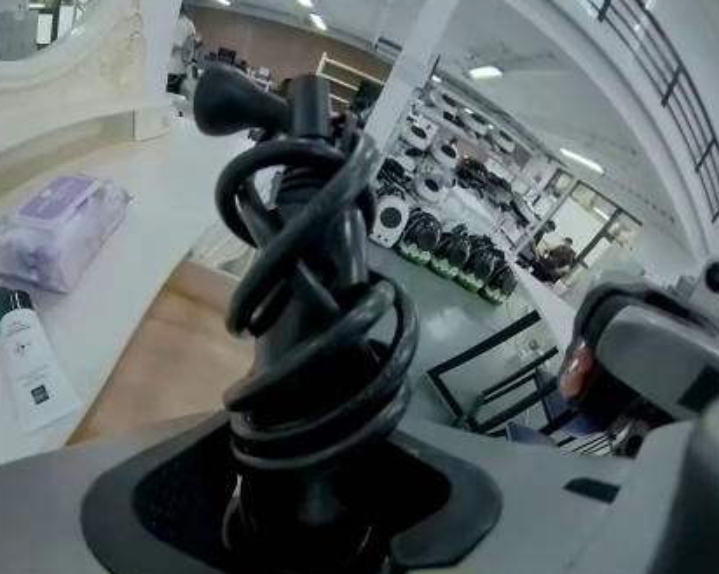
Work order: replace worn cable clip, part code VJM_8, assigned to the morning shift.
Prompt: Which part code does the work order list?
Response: The work order lists part code VJM_8.

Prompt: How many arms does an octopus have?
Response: An octopus has eight arms.

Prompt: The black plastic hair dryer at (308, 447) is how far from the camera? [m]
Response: That's 0.07 metres.

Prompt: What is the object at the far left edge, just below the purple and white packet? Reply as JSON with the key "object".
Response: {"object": "white squeeze tube with a black cap"}

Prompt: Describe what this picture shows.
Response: A black object wrapped in a thick black cord stands in front of the camera, with a white table holding a purple packet and a white tube on the left, and a large bright room with racks of equipment and people behind.

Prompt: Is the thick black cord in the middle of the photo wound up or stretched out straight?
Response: The black cord is wound up in loops.

